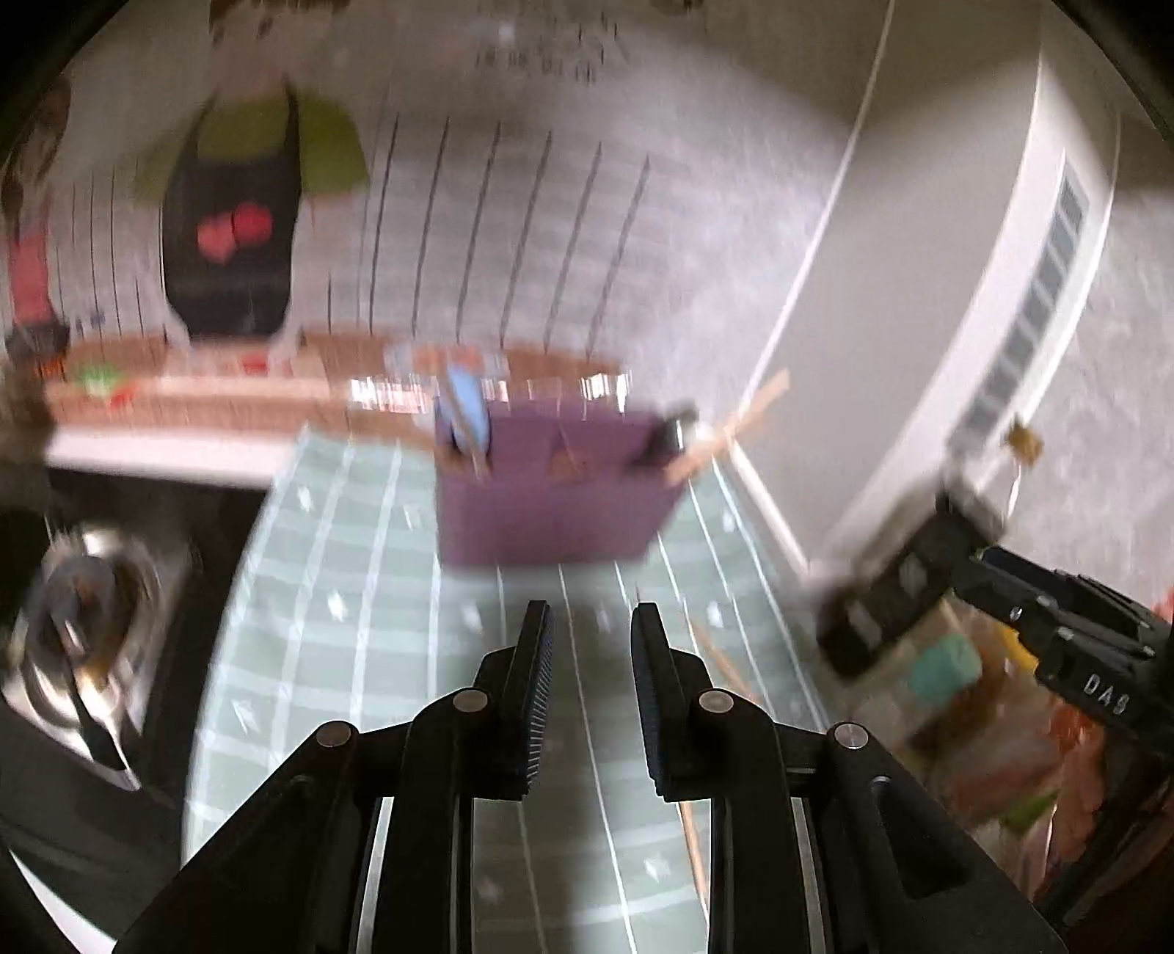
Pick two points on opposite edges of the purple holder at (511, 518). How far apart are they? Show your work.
Physical span ~ 15.6 cm
Edges: (437, 486), (664, 479)
Span in pixels = sqrt((664 - 437)**2 + (486 - 479)**2) = 227 px
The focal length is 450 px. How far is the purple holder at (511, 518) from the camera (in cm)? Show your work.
Depth = focal length * physical span / span in pixels = 450 * 15.6 / 227 = 30.9 cm
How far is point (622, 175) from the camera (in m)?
0.300
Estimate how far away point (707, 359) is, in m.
0.434
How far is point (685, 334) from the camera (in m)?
0.411
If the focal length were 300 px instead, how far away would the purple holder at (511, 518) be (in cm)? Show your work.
Depth = focal length * physical span / span in pixels = 300 * 15.6 / 227 = 20.6 cm
